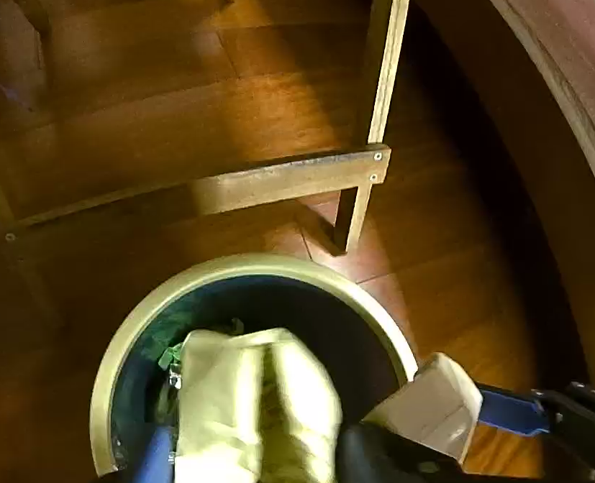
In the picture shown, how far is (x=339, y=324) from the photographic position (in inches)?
14.28

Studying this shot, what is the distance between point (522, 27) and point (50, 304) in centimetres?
69.5

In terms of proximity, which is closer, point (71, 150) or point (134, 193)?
point (134, 193)

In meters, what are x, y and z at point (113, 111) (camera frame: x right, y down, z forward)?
(-0.262, -0.201, 0.600)

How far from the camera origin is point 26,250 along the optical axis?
0.391m

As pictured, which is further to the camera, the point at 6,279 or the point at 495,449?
the point at 495,449

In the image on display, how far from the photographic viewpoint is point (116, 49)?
0.631 m

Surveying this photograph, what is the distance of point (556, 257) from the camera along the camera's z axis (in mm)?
550

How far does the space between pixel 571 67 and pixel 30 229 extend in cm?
67.9

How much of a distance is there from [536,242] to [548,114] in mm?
283

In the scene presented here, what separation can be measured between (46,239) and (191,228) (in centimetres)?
19.4

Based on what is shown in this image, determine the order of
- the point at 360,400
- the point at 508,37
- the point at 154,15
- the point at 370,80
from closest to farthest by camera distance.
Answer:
the point at 360,400 → the point at 370,80 → the point at 508,37 → the point at 154,15

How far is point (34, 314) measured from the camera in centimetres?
45.4

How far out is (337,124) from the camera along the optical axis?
704 mm

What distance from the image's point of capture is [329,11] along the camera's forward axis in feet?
2.571

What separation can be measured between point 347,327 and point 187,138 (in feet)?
1.293

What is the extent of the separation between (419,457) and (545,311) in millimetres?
716

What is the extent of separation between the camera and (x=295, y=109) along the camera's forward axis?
689 millimetres

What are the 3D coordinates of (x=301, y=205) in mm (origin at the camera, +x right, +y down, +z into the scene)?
(6, -49, 606)

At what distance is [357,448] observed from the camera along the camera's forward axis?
3.88 inches

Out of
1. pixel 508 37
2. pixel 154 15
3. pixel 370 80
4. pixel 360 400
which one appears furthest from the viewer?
pixel 154 15

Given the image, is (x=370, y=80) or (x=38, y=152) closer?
(x=370, y=80)

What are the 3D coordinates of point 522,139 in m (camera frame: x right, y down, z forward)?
(0.316, -0.154, 0.564)
